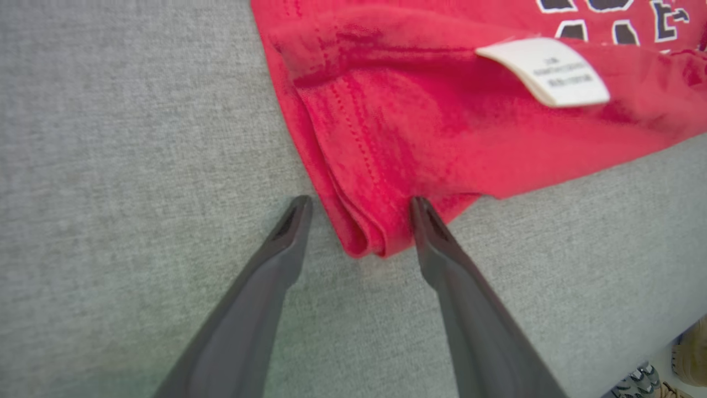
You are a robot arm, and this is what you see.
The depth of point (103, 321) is 8.0 cm.
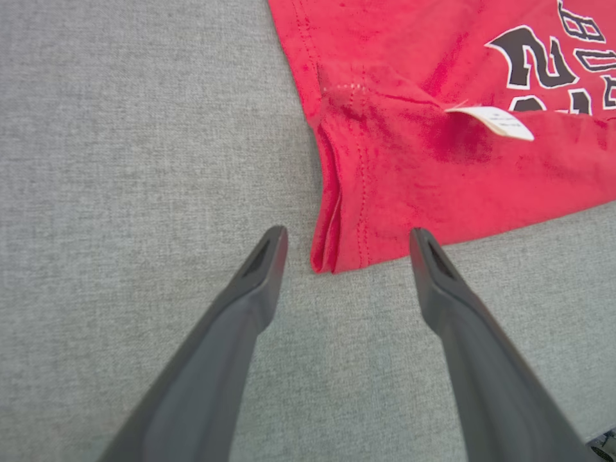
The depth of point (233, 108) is 15.1 cm.
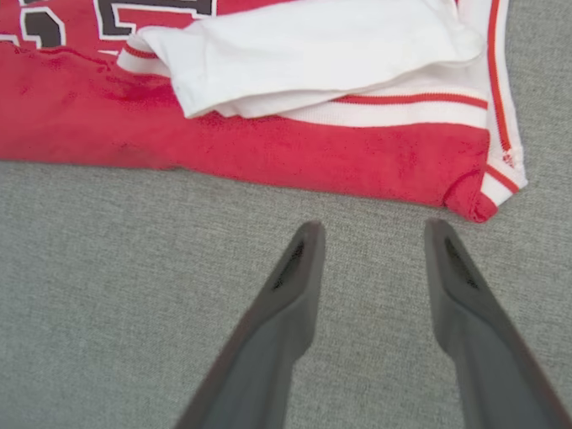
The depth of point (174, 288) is 20.8 cm.
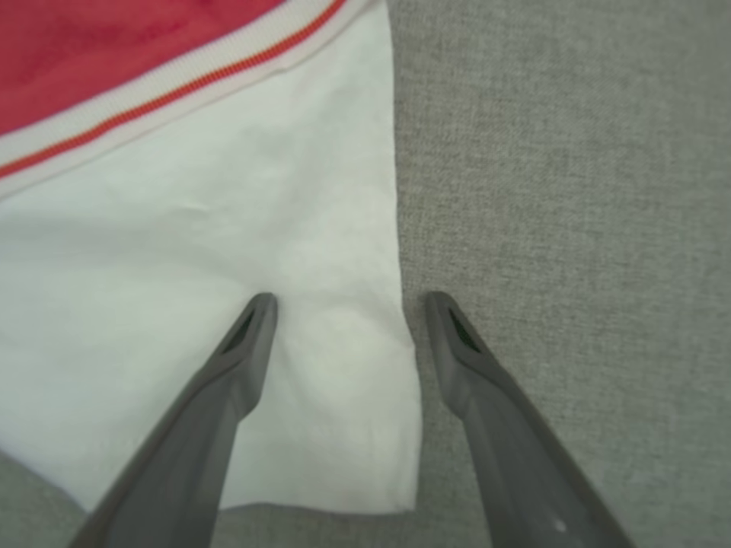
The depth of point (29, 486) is 9.6 cm.
